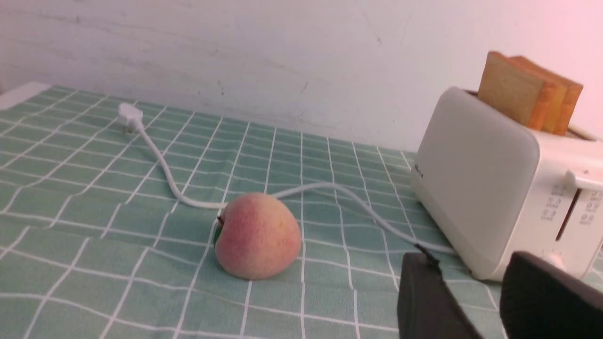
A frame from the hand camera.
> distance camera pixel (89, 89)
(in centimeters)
73.6 centimeters
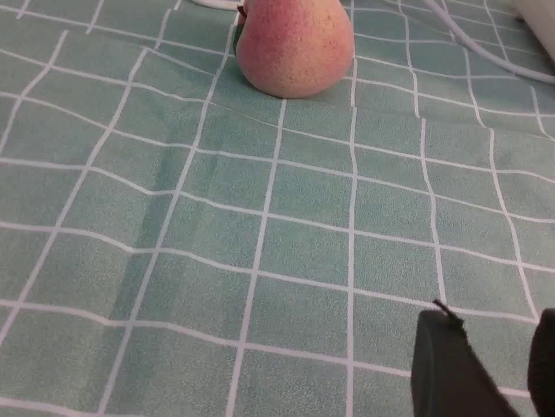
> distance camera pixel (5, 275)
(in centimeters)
21.0 centimeters
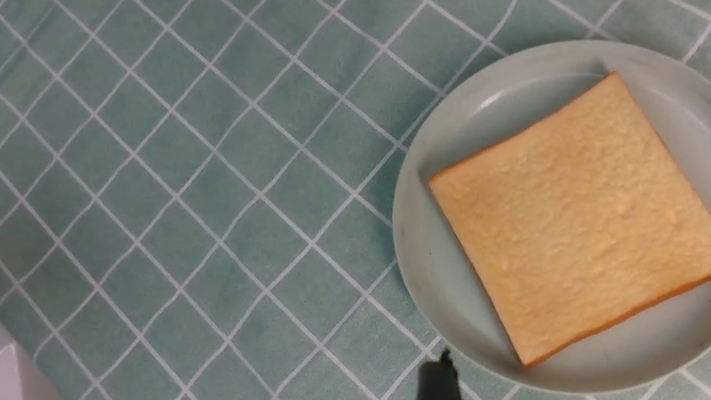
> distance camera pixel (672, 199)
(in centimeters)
35.9 centimeters
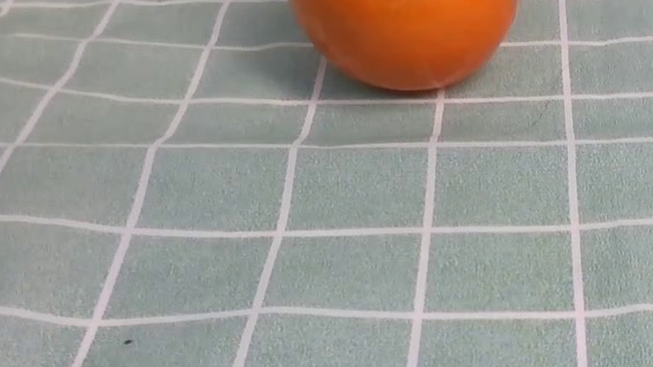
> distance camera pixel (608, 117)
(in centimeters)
37.3 centimeters
